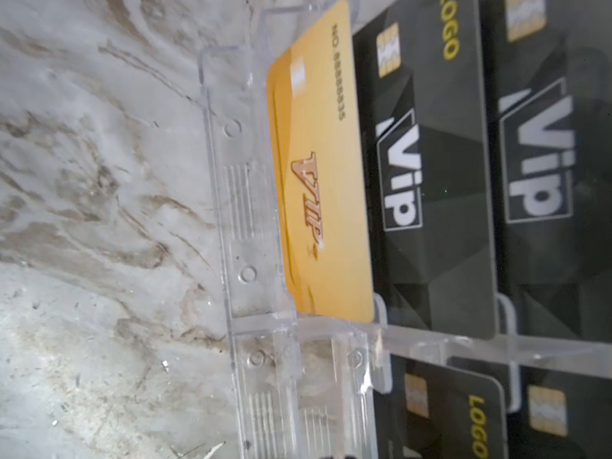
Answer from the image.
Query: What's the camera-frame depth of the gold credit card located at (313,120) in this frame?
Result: Roughly 12.7 cm
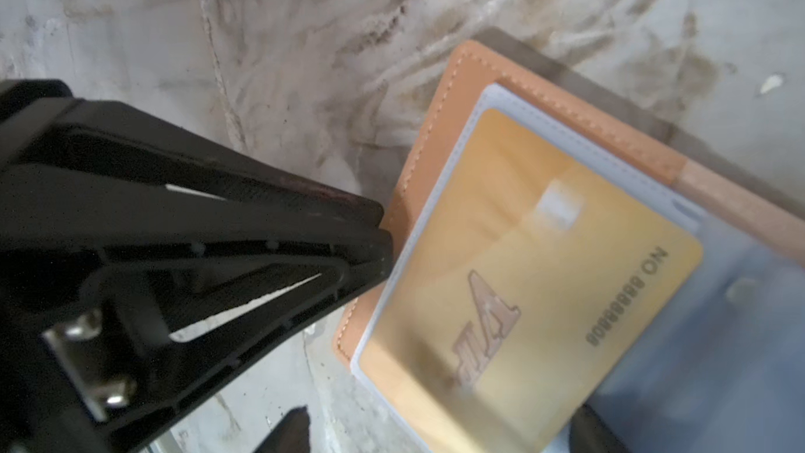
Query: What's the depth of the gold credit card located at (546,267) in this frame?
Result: Roughly 9.0 cm
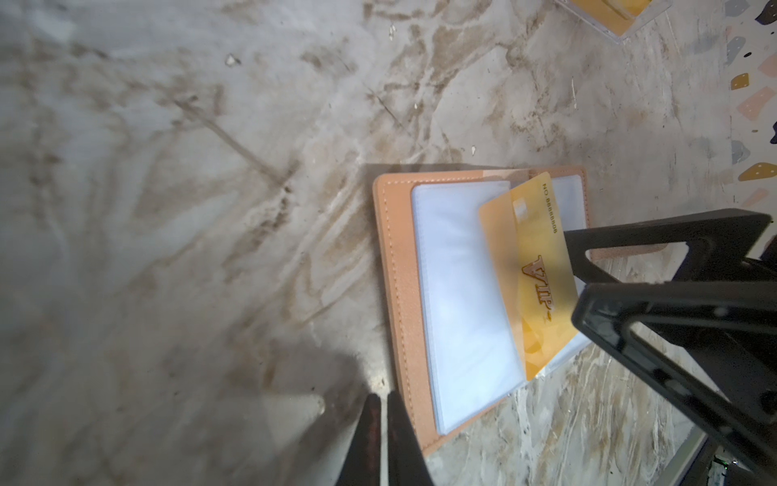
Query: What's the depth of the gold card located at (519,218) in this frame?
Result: Roughly 13.0 cm
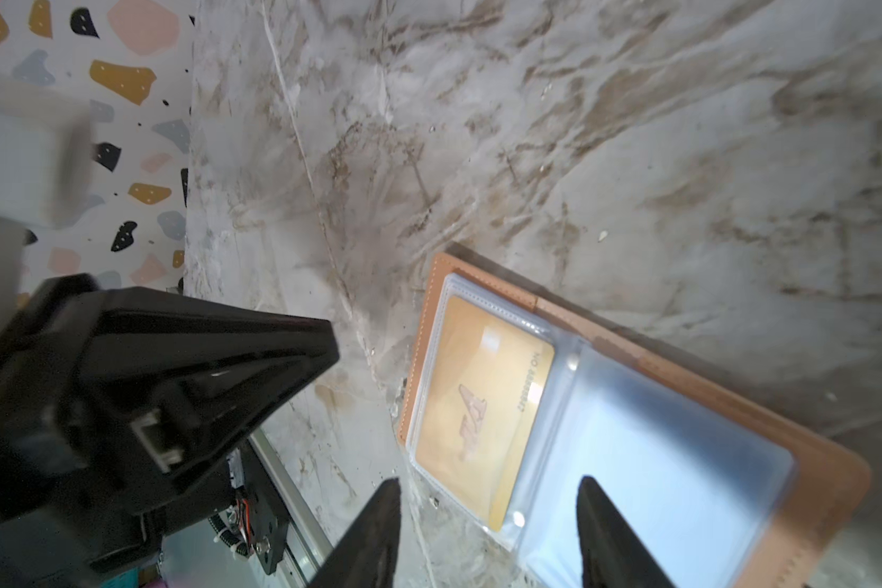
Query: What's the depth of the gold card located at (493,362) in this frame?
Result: Roughly 15.9 cm
